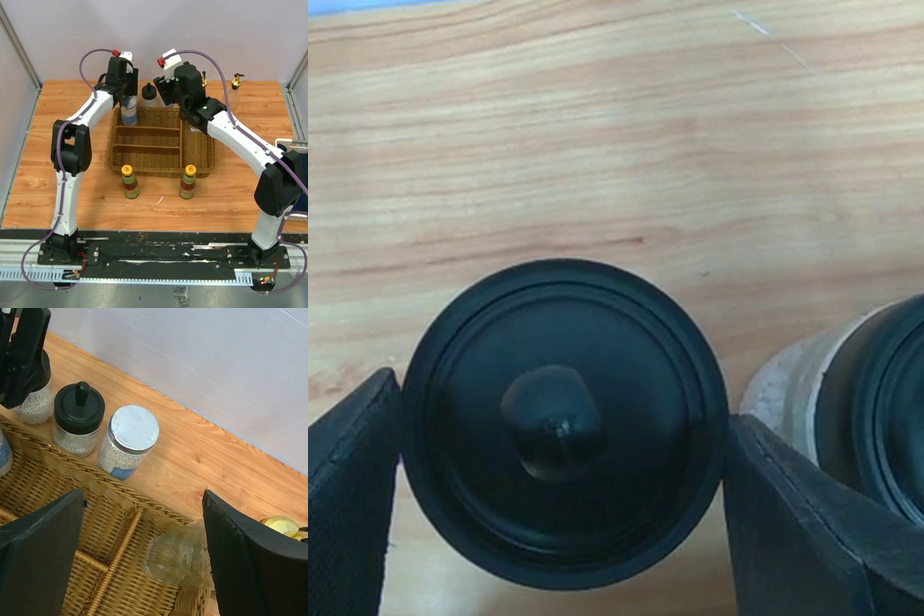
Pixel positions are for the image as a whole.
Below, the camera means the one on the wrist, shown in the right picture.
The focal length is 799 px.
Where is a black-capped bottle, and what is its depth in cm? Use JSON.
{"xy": [611, 334], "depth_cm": 13.3}
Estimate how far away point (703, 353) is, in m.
0.135
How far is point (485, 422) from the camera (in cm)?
12.9
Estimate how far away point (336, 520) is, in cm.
9.1
